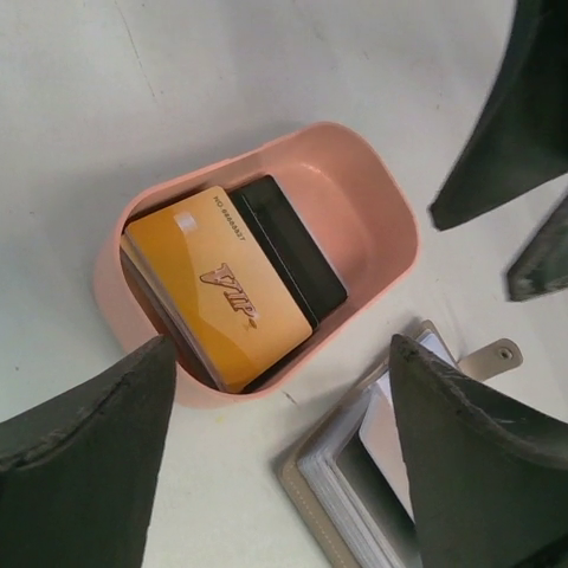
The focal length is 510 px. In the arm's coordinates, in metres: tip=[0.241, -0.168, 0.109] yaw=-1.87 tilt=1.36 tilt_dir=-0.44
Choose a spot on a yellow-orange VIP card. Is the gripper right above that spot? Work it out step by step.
Yellow-orange VIP card: pixel (198, 251)
Going straight down, the gripper lands at: (194, 387)
Error right in the picture ≈ 0.001 m
Error up in the picture ≈ 0.063 m
Picture right, in the arm's axes = (cos(yaw), sin(yaw)) = (cos(-1.87), sin(-1.87)) = (-0.295, -0.956)
Picture up, in the arm's axes = (-sin(yaw), cos(yaw)) = (0.956, -0.295)
Move = error right · picture right + error up · picture up = 0.001 · (-0.295, -0.956) + 0.063 · (0.956, -0.295) = (0.060, -0.020) m
Target = tip + move = (0.241, -0.168) + (0.060, -0.020) = (0.301, -0.188) m
Length of the move = √(0.060² + (-0.020)²) = 0.063 m
Lined up (within 0.02 m)? 0.063 ≥ 0.02, so no
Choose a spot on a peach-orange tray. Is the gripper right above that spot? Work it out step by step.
Peach-orange tray: pixel (323, 165)
Going straight down, the gripper lands at: (194, 387)
Error right in the picture ≈ 0.092 m
Error up in the picture ≈ 0.163 m
Picture right, in the arm's axes = (cos(yaw), sin(yaw)) = (cos(-1.87), sin(-1.87)) = (-0.295, -0.956)
Picture up, in the arm's axes = (-sin(yaw), cos(yaw)) = (0.956, -0.295)
Move = error right · picture right + error up · picture up = 0.092 · (-0.295, -0.956) + 0.163 · (0.956, -0.295) = (0.129, -0.136) m
Target = tip + move = (0.241, -0.168) + (0.129, -0.136) = (0.370, -0.304) m
Length of the move = √(0.129² + (-0.136)²) = 0.187 m
Lined up (within 0.02 m)? 0.187 ≥ 0.02, so no
